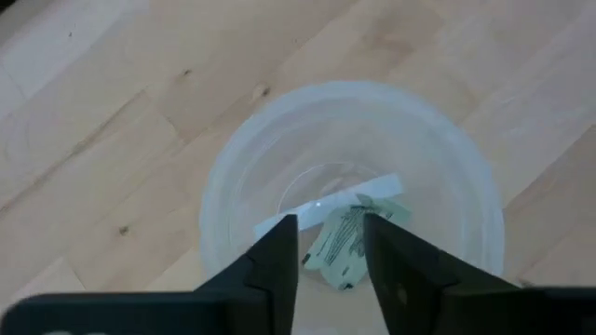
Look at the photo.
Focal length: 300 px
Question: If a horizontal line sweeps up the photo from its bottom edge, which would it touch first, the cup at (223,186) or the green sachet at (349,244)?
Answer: the green sachet

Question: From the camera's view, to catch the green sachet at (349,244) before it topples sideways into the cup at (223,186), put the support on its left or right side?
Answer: left

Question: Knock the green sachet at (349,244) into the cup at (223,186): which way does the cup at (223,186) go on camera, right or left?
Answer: left

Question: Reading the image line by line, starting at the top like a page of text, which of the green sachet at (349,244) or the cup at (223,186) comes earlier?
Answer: the cup

